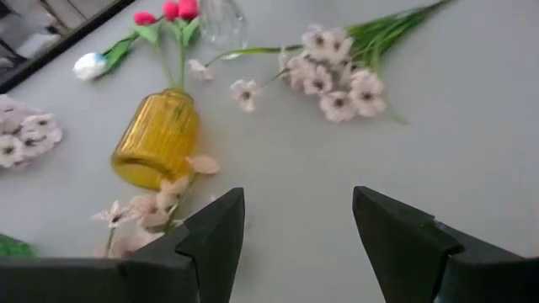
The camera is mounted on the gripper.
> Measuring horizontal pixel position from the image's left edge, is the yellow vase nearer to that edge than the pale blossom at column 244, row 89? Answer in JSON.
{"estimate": "yes"}
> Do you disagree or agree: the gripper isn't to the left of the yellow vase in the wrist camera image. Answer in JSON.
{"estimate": "agree"}
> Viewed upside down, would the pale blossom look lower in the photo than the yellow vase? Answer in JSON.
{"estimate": "yes"}
